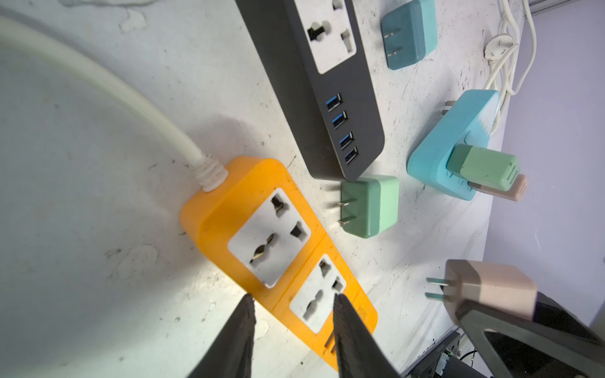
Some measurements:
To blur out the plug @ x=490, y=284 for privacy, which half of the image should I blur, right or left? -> right
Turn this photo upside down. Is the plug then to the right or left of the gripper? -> left
